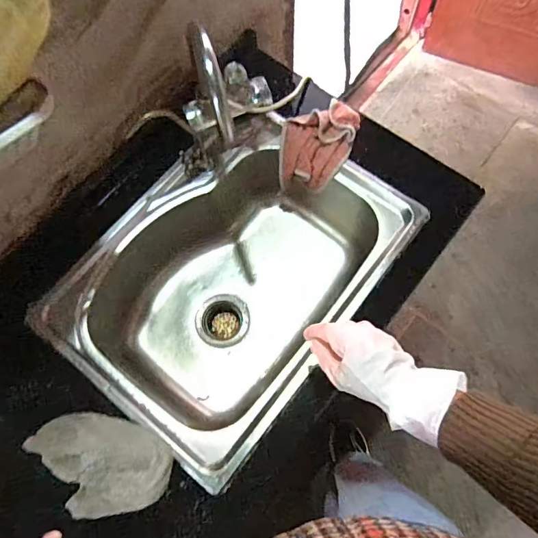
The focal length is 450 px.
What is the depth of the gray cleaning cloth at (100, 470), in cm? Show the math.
Edge pixels: (22, 448), (170, 449)
True size ≈ 21.6 cm
Size in pixels = √((170 − 22)² + (449 − 448)²) = 148 px
Distance from the camera = focal length × true size / size in pixels = 450 × 21.6 / 148 = 65.7 cm
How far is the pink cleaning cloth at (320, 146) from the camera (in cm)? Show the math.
Edge pixels: (318, 109), (318, 191)
True size ≈ 15.2 cm
Size in pixels = 191 − 109 = 82 px
Distance from the camera = focal length × true size / size in pixels = 450 × 15.2 / 82 = 83.4 cm
